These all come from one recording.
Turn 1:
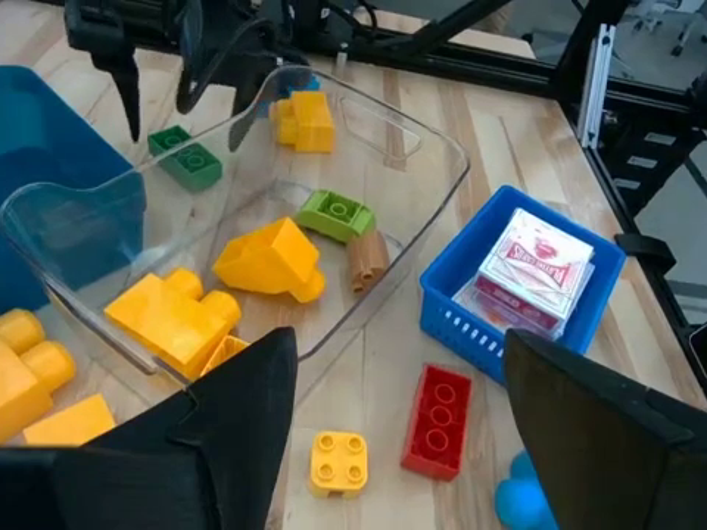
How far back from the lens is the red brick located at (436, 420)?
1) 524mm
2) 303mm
2)
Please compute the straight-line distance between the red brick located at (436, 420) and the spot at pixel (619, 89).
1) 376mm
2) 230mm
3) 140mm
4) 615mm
4)
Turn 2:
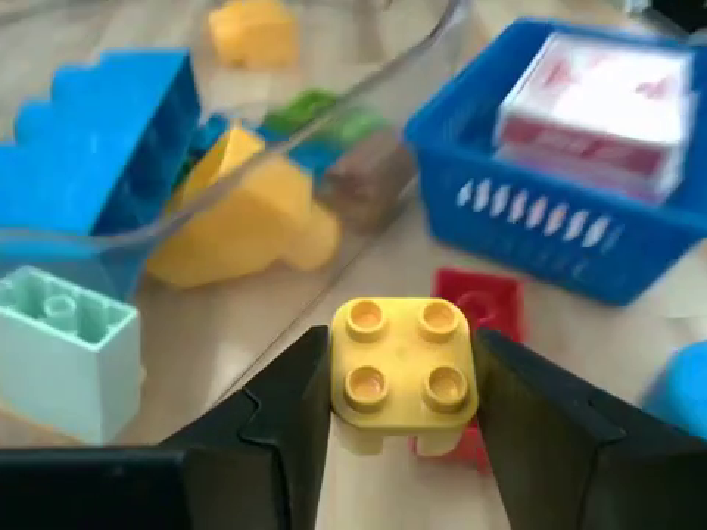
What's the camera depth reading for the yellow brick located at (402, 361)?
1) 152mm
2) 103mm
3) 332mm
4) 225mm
2)
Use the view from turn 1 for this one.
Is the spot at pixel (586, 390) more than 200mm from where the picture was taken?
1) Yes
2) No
2)
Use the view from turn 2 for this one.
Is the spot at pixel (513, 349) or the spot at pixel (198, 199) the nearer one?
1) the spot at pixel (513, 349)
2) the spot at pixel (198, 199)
1)
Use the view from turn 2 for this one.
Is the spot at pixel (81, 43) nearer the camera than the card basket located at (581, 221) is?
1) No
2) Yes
1)
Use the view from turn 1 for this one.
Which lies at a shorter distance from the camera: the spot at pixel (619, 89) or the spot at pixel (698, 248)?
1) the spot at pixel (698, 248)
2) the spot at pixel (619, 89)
2)
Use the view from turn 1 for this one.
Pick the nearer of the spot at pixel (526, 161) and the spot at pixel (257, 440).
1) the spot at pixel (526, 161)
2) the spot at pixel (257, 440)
2)
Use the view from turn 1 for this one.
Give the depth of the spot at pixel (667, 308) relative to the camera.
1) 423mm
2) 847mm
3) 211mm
1)
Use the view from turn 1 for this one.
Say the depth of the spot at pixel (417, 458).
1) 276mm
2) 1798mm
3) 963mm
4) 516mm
1)
